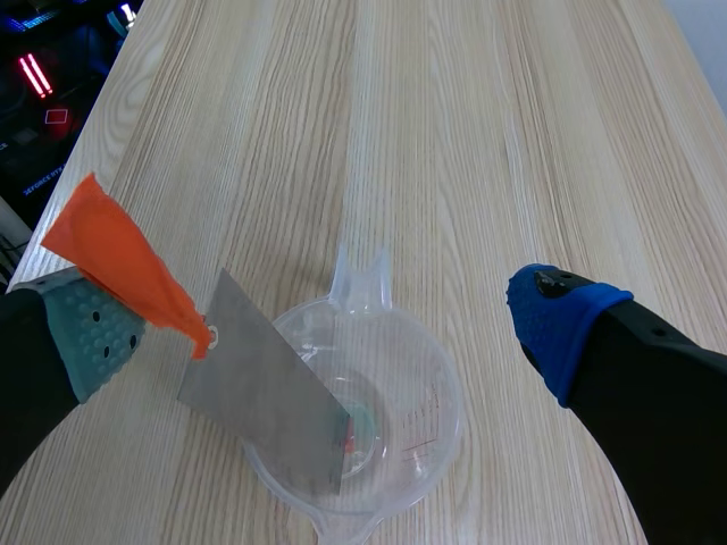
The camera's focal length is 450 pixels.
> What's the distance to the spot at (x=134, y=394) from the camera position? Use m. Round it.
roughly 0.26 m
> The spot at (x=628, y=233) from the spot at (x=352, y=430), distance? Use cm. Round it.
roughly 28 cm
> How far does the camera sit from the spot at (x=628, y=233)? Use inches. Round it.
roughly 14 in
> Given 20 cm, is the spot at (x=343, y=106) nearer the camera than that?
no
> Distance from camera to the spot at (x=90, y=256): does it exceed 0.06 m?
yes
